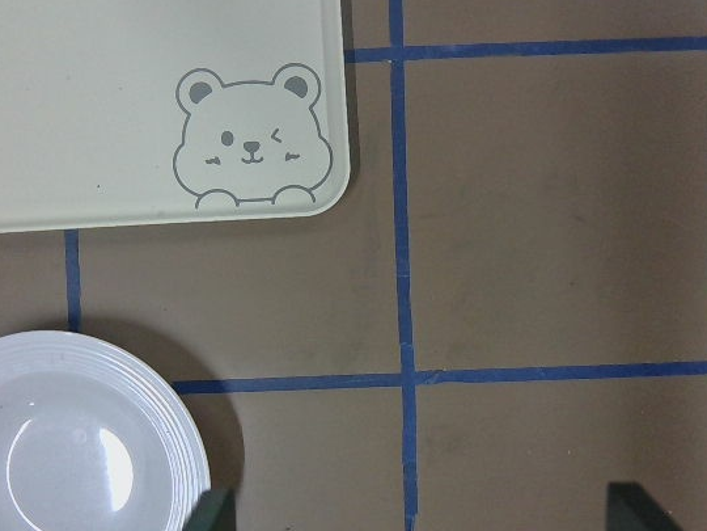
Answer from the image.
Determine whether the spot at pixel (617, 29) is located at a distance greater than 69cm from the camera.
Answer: nope
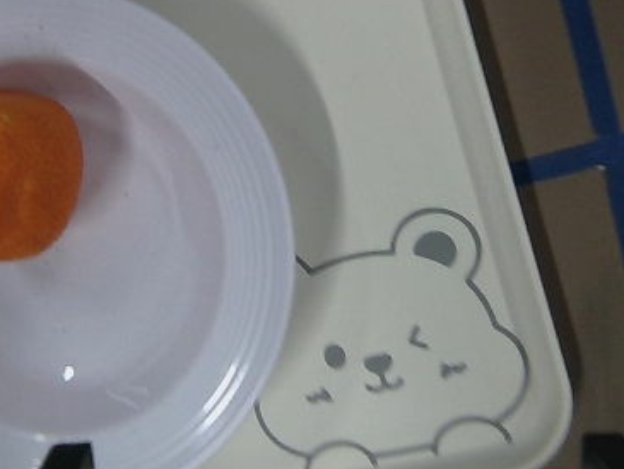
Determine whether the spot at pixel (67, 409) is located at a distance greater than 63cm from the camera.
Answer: nope
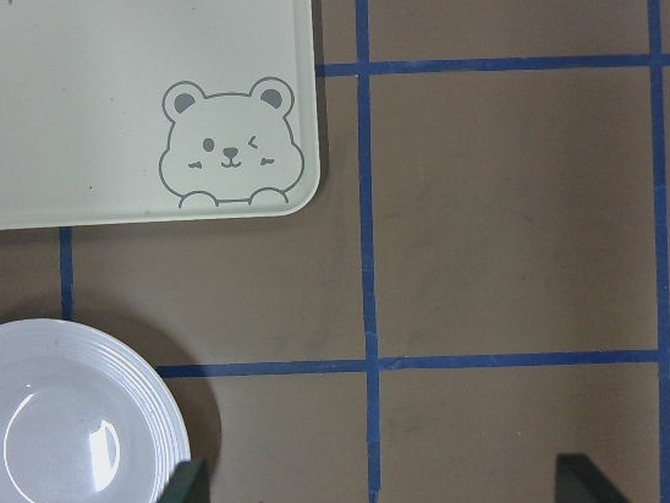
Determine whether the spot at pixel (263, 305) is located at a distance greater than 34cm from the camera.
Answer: yep
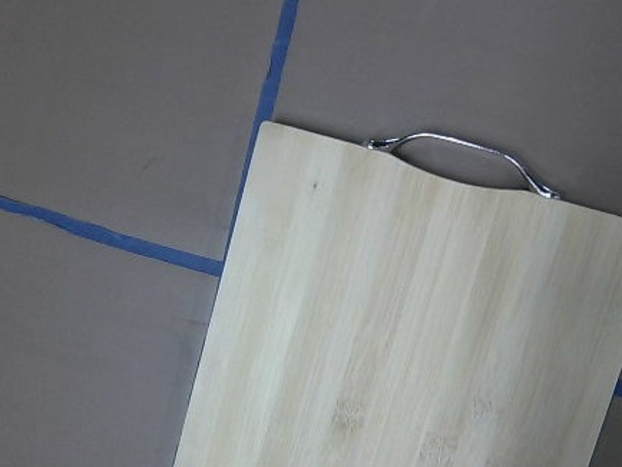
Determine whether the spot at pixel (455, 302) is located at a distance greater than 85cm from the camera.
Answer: nope
